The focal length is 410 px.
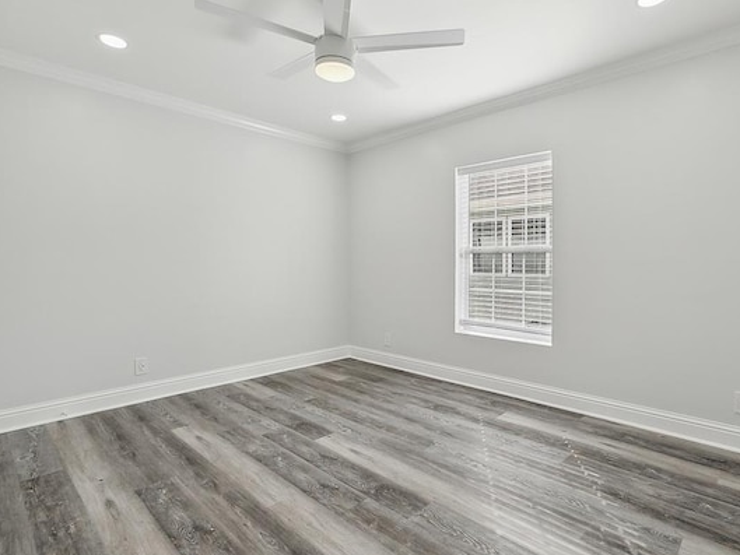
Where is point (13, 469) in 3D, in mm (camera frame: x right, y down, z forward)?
(-2017, 1087, 2505)

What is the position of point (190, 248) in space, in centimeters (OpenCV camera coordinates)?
(-165, -28, 394)

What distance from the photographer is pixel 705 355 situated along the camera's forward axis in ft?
8.38

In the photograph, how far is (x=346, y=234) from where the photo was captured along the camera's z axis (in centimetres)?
519

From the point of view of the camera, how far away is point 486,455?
2.52 meters

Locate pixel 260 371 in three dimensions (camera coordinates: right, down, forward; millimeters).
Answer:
(-1126, 977, 4420)

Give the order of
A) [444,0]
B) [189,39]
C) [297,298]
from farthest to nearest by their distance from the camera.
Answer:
[297,298], [189,39], [444,0]

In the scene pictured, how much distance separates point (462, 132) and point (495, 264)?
1.34m

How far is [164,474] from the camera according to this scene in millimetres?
2386

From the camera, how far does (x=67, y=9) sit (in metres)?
2.47

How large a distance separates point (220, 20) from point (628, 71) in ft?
9.13

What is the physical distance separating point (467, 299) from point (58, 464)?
3.33m

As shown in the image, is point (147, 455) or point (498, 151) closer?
point (147, 455)

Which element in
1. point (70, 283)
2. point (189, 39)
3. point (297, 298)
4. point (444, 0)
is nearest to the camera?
point (444, 0)

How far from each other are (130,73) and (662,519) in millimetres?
4389

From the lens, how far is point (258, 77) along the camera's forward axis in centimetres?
329

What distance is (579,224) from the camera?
3165 millimetres

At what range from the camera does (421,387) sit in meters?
3.91

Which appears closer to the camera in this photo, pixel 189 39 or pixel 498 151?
pixel 189 39

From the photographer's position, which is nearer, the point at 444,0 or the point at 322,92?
the point at 444,0

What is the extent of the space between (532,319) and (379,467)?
1948mm

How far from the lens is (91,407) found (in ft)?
11.2

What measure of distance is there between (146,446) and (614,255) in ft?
11.5
